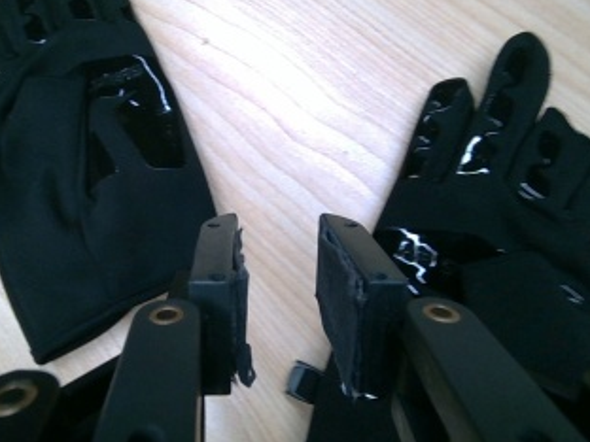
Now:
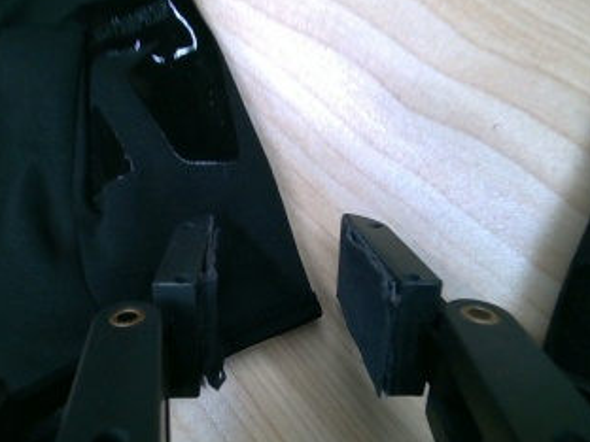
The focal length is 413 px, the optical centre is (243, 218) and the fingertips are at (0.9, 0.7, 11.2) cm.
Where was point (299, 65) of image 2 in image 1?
[227, 109]
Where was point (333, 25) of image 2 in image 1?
[249, 84]
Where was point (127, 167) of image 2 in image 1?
[114, 170]
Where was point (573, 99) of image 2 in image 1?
[388, 138]
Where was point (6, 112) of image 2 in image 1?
[29, 132]
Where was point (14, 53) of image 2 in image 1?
[37, 94]
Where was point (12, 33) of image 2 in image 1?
[35, 80]
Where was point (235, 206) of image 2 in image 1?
[184, 197]
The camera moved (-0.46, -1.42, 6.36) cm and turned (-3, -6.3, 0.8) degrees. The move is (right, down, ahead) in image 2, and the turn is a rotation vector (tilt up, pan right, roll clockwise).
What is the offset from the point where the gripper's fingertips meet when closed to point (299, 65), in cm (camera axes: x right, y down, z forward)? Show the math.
In image 1: (227, 109)
Lens distortion: small
Corrected for the turn = (227, 109) rotated by (3, 6.3, -0.8) degrees = (271, 85)
Disparity in x = 271 - 299 = -28 px
Pixels from centre = 271 - 243 = 28 px
Depth = (focal length * move right - pixels from centre * move ahead) / disparity = (413 * (-0.46) - 28 * 6.36) / (-28) = (-189.98 - 178.08) / (-28) = -368.06 / (-28) = 13.1 cm
Right of the camera = (x - centre x) * depth / focal length = (299 - 243) * 13.1 / 413 = 1.8 cm
Down from the camera = (y - centre y) * depth / focal length = (65 - 218) * 13.1 / 413 = -4.9 cm
Offset = (right, down, depth) - fingertips = (1.8, -4.9, 13.1) - (0.9, 0.7, 11.2) = (0.9, -5.6, 1.9) cm
Between the fingers? no
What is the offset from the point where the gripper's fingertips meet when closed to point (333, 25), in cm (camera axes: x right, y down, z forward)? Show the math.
In image 1: (249, 84)
Lens distortion: small
Corrected for the turn = (249, 84) rotated by (3, 6.3, -0.8) degrees = (293, 58)
Disparity in x = 293 - 333 = -40 px
Pixels from centre = 293 - 243 = 50 px
Depth = (focal length * move right - pixels from centre * move ahead) / disparity = (413 * (-0.46) - 50 * 6.36) / (-40) = (-189.98 - 318) / (-40) = -507.98 / (-40) = 12.7 cm
Right of the camera = (x - centre x) * depth / focal length = (333 - 243) * 12.7 / 413 = 2.8 cm
Down from the camera = (y - centre y) * depth / focal length = (25 - 218) * 12.7 / 413 = -5.9 cm
Offset = (right, down, depth) - fingertips = (2.8, -5.9, 12.7) - (0.9, 0.7, 11.2) = (1.9, -6.6, 1.5) cm
Between the fingers? no
